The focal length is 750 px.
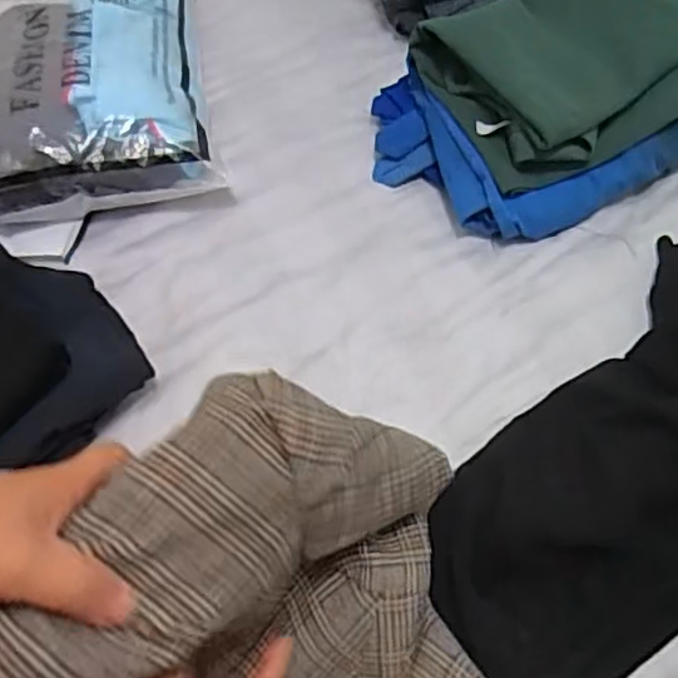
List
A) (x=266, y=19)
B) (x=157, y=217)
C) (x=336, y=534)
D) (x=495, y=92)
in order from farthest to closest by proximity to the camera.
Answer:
(x=266, y=19), (x=157, y=217), (x=495, y=92), (x=336, y=534)

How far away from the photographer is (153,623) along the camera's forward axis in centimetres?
39.1

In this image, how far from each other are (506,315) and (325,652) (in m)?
0.278

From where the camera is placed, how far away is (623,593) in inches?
18.98

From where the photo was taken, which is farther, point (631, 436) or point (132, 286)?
point (132, 286)

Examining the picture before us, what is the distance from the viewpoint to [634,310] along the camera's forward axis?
24.56 inches

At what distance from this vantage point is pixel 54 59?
69.4cm

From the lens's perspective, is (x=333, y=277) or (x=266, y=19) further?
(x=266, y=19)

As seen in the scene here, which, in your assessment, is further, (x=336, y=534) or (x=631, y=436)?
(x=631, y=436)

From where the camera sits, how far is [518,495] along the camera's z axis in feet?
1.726

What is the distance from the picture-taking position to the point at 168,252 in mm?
678

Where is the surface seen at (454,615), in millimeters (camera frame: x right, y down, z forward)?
(75, 166, 508)

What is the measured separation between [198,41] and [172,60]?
0.109 metres

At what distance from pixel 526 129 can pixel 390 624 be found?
389 millimetres

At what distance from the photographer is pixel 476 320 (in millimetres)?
626

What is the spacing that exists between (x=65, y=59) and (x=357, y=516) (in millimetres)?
508

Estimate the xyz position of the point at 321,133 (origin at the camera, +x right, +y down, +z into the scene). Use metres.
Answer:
(-0.017, -0.208, 0.737)

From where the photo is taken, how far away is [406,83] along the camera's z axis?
0.730 meters

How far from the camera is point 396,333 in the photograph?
2.071ft

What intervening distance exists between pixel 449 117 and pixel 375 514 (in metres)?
0.371

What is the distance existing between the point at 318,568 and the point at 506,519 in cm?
12.4

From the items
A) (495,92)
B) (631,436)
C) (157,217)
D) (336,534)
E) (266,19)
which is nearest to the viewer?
(336,534)

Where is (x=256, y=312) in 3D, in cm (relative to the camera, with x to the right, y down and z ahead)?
(-6.7, -2.7, 65.2)
